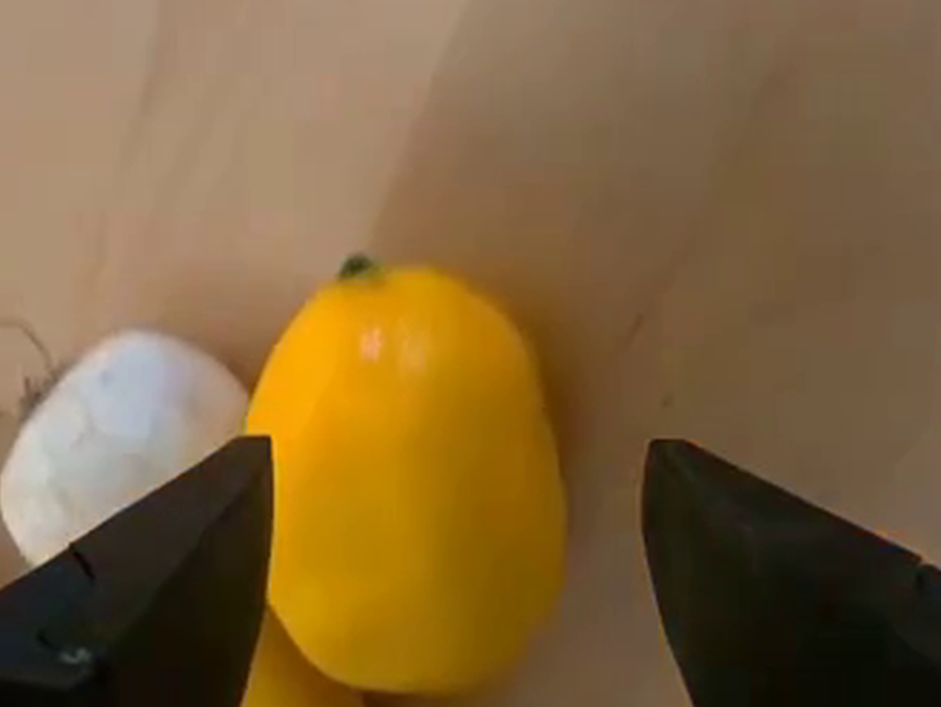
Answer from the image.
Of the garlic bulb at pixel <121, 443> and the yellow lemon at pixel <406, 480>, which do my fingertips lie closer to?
The yellow lemon
